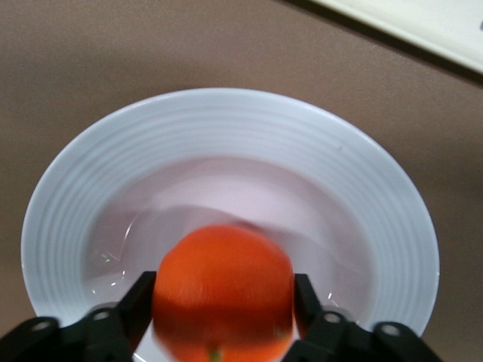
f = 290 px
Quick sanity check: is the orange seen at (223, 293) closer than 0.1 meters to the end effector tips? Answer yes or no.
Yes.

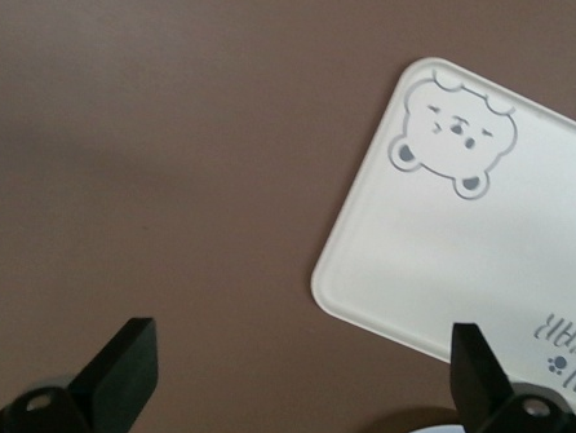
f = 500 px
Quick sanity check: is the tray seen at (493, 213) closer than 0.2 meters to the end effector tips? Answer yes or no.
No.

